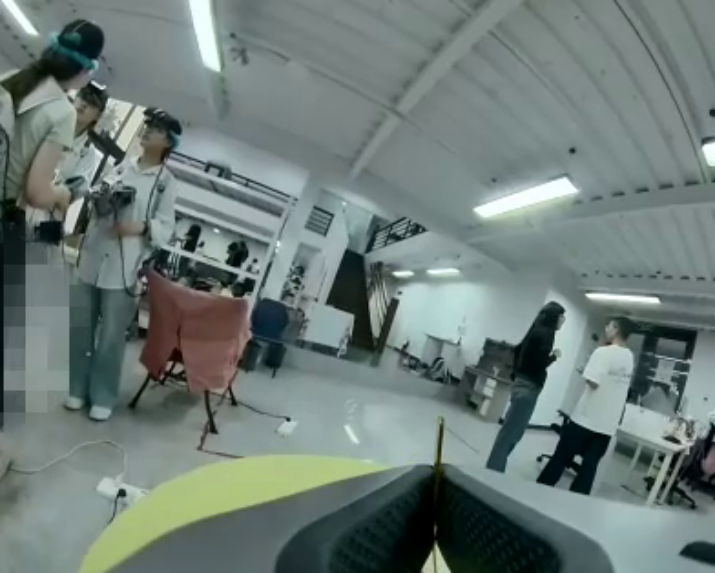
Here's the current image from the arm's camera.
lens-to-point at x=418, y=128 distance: 251cm
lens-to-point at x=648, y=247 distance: 229cm
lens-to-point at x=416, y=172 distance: 346cm
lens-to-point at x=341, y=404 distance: 291cm
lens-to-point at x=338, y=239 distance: 518cm
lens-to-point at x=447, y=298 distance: 560cm
